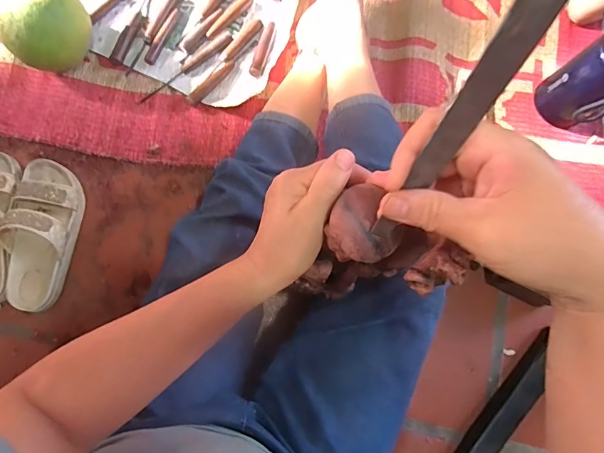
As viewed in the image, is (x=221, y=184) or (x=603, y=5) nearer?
(x=221, y=184)

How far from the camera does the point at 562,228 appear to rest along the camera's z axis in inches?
7.48

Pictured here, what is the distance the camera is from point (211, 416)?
1.319 ft

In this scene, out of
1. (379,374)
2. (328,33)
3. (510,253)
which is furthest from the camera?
(328,33)

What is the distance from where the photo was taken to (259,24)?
72.0 cm

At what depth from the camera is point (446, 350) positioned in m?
0.676

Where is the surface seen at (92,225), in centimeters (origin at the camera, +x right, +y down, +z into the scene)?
(-33.6, -0.2, 63.3)

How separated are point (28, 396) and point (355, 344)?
299 millimetres

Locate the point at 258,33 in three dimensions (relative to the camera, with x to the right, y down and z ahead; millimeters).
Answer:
(-78, -339, 717)

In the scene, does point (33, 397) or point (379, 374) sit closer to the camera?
point (33, 397)

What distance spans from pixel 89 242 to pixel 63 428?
0.396 m

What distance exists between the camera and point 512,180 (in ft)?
0.661

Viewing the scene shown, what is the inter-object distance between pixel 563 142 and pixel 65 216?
0.845m

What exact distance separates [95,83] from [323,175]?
58.6 cm

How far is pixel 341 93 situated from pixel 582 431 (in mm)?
473

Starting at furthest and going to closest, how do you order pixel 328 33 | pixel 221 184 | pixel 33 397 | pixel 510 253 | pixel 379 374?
1. pixel 328 33
2. pixel 221 184
3. pixel 379 374
4. pixel 33 397
5. pixel 510 253

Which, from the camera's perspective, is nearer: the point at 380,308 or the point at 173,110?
the point at 380,308

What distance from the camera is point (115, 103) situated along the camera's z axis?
67.7 cm

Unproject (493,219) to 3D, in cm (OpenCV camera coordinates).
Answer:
(9.0, -0.3, 20.3)

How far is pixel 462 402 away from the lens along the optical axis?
0.652m

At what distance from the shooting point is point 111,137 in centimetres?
66.3

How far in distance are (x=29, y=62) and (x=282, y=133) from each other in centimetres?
40.5

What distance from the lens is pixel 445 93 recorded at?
0.734m
